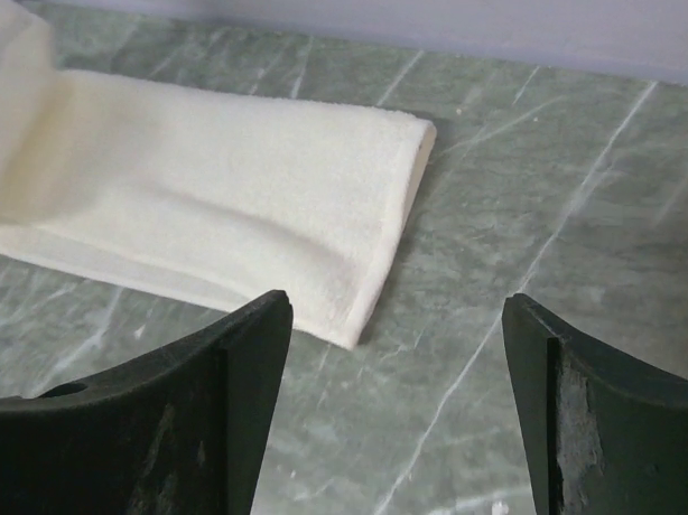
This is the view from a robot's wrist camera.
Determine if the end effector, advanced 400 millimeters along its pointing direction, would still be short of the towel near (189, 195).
No
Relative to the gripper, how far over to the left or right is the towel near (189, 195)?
Best guess: 159 millimeters to the left.
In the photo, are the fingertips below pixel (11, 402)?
No.
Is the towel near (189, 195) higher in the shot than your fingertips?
Yes.
